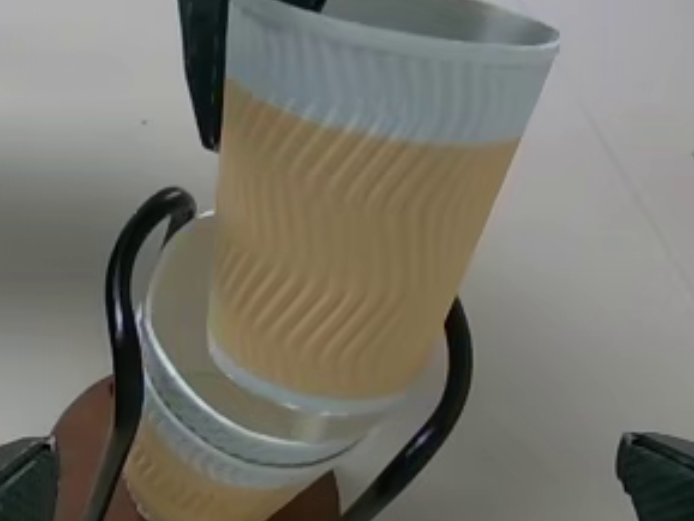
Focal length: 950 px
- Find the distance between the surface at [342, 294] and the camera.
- 202 millimetres.
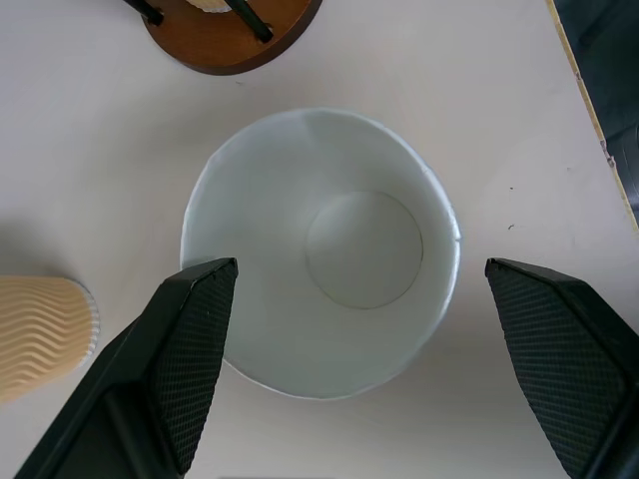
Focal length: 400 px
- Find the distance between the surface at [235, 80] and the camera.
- 207 millimetres.
